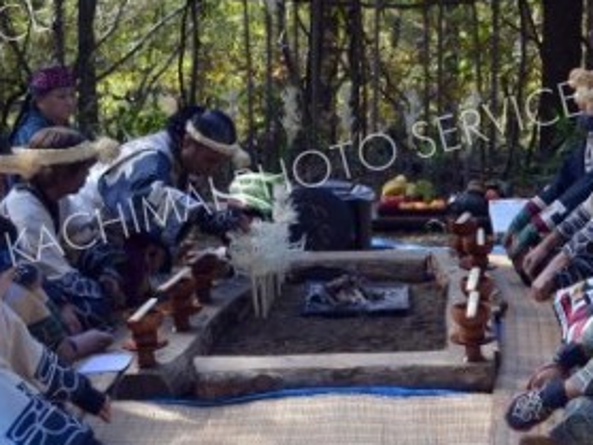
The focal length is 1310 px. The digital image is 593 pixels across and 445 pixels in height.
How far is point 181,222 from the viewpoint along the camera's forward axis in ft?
18.0

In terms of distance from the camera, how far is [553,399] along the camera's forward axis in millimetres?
3568

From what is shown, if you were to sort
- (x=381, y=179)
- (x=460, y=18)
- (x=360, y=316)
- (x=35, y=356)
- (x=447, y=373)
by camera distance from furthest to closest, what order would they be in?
1. (x=460, y=18)
2. (x=381, y=179)
3. (x=360, y=316)
4. (x=447, y=373)
5. (x=35, y=356)

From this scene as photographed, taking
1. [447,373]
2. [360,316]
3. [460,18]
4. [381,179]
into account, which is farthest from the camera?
[460,18]

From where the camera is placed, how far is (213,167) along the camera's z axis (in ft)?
18.5

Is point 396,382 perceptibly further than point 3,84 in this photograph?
No

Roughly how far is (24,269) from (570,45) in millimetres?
6172

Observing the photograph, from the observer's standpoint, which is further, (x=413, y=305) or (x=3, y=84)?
(x=3, y=84)

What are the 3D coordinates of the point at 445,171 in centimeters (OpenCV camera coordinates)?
(98, -34, 864)

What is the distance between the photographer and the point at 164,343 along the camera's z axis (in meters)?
4.73

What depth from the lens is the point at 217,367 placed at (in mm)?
4517

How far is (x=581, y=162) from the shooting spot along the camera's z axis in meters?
5.85

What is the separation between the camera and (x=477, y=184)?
23.8 feet

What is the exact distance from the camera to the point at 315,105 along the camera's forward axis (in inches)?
320

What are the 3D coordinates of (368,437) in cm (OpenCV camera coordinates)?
(22, 65, 402)

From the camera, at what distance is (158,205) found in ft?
17.9

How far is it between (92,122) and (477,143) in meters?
2.69

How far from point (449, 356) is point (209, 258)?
1326mm

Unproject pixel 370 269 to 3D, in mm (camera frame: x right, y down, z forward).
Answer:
(359, 225, 6330)

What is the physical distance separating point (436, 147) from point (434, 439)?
195 inches

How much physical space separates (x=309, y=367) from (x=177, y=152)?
152cm

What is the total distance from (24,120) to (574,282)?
8.23 ft
